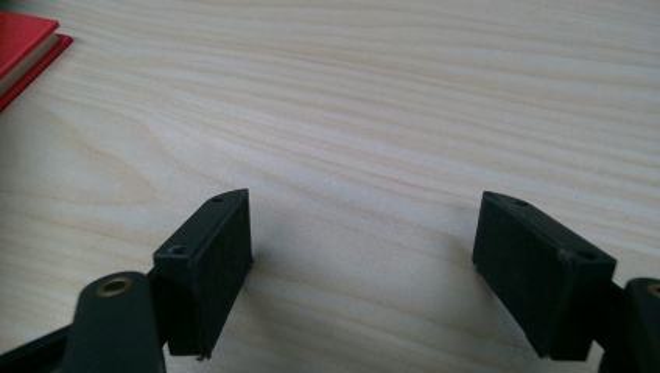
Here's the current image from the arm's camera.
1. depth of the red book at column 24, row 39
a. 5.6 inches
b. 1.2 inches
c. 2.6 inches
a
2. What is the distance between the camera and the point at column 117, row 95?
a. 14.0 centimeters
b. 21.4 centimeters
a
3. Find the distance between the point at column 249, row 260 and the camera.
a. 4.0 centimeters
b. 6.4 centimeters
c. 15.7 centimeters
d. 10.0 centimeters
d
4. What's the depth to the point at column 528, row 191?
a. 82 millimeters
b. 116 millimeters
b
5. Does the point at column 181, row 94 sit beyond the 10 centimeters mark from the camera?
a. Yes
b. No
a
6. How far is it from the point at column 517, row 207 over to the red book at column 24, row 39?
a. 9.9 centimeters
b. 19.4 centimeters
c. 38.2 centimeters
b
